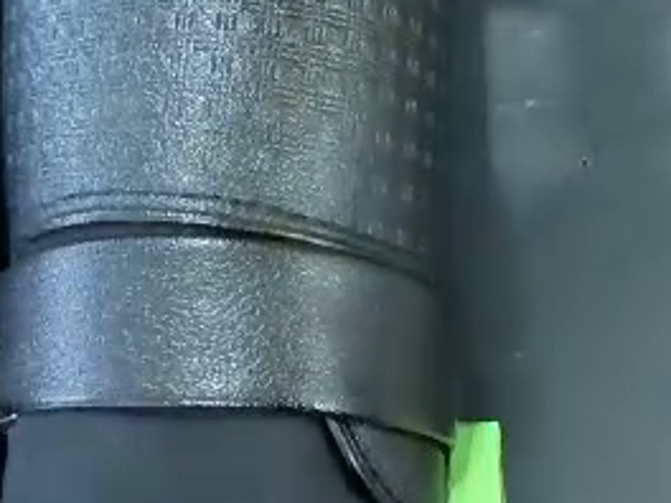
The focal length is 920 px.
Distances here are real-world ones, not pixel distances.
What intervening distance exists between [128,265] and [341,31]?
1.69 inches

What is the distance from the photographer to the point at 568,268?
0.204 m

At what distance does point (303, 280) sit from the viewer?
11.9 centimetres

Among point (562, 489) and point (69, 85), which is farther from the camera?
point (562, 489)

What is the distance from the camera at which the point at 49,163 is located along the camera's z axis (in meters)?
0.124

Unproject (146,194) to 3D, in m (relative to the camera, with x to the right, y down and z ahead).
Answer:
(-0.025, -0.007, 0.118)

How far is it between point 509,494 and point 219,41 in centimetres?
15.2

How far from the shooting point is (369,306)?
123 mm

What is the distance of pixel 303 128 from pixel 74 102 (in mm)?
32

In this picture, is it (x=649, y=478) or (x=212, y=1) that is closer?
(x=212, y=1)

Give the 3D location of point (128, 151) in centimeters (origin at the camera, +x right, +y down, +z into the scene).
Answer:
(-2.7, -1.3, 11.9)

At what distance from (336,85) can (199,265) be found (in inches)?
1.21

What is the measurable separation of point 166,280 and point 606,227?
0.382 feet

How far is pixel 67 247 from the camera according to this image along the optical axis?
0.120 meters

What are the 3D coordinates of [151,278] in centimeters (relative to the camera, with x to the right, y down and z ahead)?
(-2.3, 0.3, 11.6)

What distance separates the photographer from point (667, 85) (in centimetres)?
18.5

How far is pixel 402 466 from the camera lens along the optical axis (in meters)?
0.123

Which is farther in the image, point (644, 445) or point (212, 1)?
point (644, 445)

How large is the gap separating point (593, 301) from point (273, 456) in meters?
0.114

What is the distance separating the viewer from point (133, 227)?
0.385 feet

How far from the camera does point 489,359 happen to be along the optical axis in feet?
0.709
